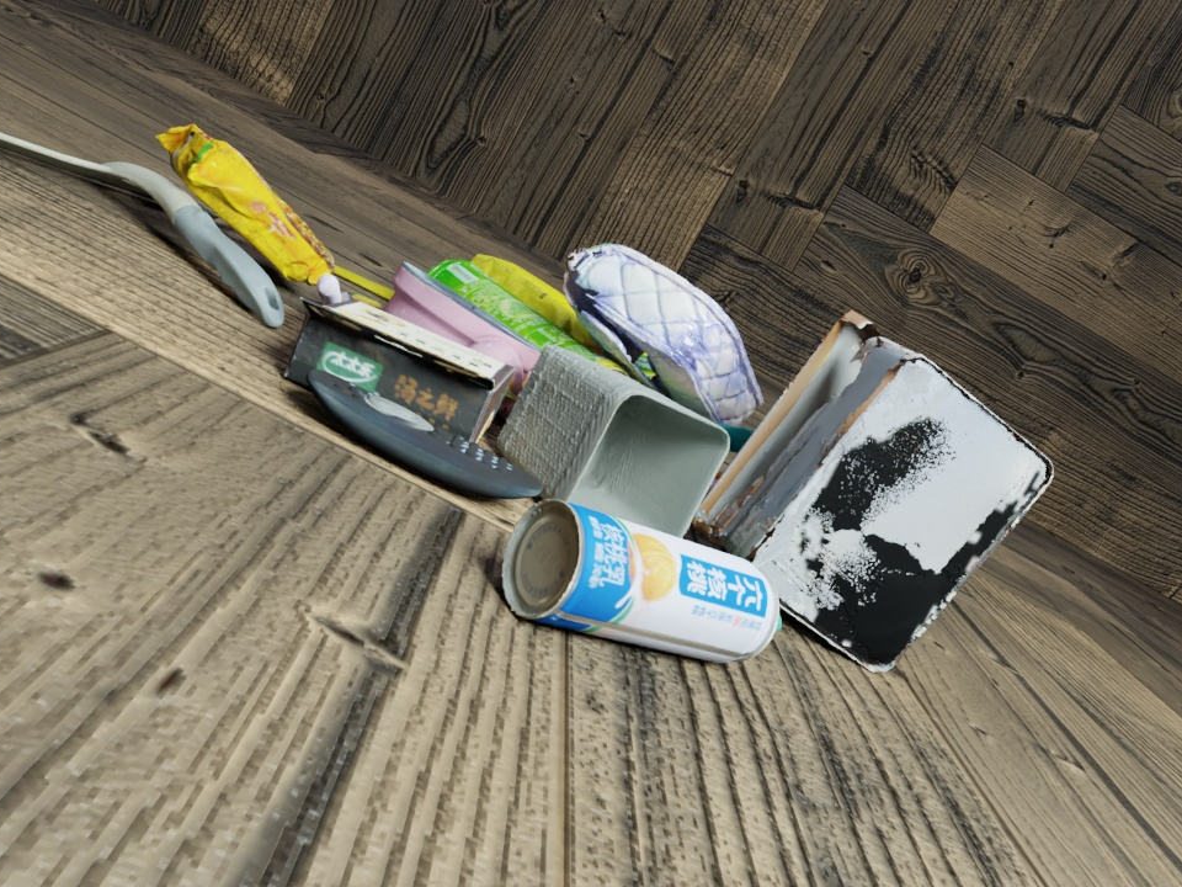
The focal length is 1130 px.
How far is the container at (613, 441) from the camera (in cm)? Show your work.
Opposite edges: (516, 400), (705, 495)
True size ≈ 13.1 cm
Apparent size = √((705 − 516)² + (495 − 400)²) = 212 px
Distance from the camera = focal length × true size / apparent size = 1130 × 13.1 / 212 = 69.8 cm
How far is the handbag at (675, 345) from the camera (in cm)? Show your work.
Opposite edges: (566, 261), (763, 400)
True size ≈ 19.3 cm
Apparent size = √((763 − 566)² + (400 − 261)²) = 241 px
Distance from the camera = focal length × true size / apparent size = 1130 × 19.3 / 241 = 90.5 cm
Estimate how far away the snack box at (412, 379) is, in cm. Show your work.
Opposite edges: (298, 334), (502, 401)
True size ≈ 12.6 cm
Apparent size = √((502 − 298)² + (401 − 334)²) = 215 px
Distance from the camera = focal length × true size / apparent size = 1130 × 12.6 / 215 = 66.2 cm
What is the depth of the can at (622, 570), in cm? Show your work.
Opposite edges: (504, 549), (779, 619)
True size ≈ 13.2 cm
Apparent size = √((779 − 504)² + (619 − 549)²) = 284 px
Distance from the camera = focal length × true size / apparent size = 1130 × 13.2 / 284 = 52.5 cm
